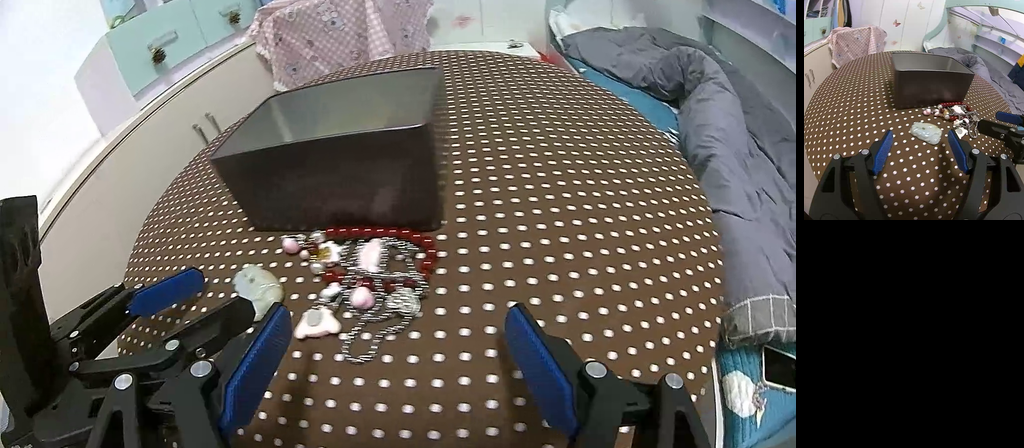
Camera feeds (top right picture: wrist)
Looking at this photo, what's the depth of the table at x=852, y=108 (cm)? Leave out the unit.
15.5

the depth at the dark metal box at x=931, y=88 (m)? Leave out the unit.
0.154

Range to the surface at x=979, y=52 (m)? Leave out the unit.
1.618

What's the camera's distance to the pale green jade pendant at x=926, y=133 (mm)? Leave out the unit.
135

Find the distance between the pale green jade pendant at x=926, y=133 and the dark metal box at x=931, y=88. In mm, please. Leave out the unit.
67

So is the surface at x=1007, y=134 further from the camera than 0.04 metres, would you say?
yes

